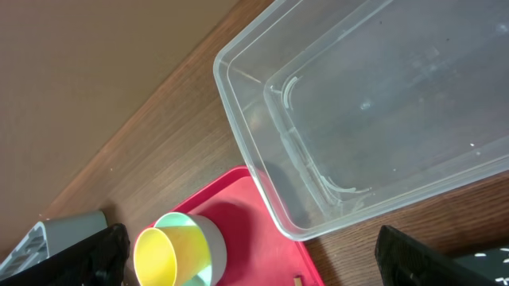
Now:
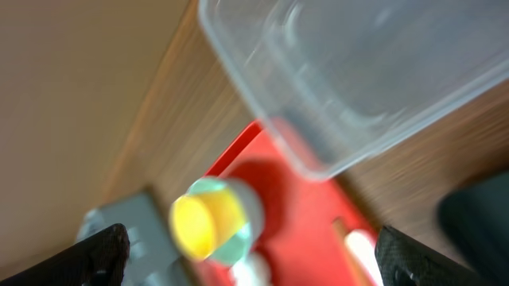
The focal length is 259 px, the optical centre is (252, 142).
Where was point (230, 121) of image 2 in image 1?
[212, 160]
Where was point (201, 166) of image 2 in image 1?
[172, 198]
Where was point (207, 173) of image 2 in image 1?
[178, 207]
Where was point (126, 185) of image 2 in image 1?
[83, 201]
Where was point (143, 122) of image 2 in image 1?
[121, 141]
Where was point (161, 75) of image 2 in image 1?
[153, 101]
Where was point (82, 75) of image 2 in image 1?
[76, 85]
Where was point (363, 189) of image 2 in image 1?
[327, 252]
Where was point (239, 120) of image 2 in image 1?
[222, 162]
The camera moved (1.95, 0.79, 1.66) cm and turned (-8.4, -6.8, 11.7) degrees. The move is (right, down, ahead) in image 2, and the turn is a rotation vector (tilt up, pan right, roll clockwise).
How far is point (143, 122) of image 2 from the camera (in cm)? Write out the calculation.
In image 1: (121, 141)
Lens distortion: small
With the camera's turn undone = (121, 141) rotated by (8.4, 6.8, -11.7) degrees = (156, 126)
Parallax in x = 156 - 143 = 13 px
Pixels from centre = 156 - 252 = -96 px
Depth = (focal length × move right - pixels from centre × move ahead) / parallax = (259 × 1.95 - (-96) × 1.66) / 13 = (505.05 - (-159.36)) / 13 = 664.41 / 13 = 51.1 cm
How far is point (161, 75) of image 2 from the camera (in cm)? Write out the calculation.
In image 1: (153, 101)
Lens distortion: small
With the camera's turn undone = (153, 101) rotated by (8.4, 6.8, -11.7) degrees = (175, 81)
Parallax in x = 175 - 161 = 14 px
Pixels from centre = 175 - 252 = -77 px
Depth = (focal length × move right - pixels from centre × move ahead) / parallax = (259 × 1.95 - (-77) × 1.66) / 14 = (505.05 - (-127.82)) / 14 = 632.87 / 14 = 45.2 cm
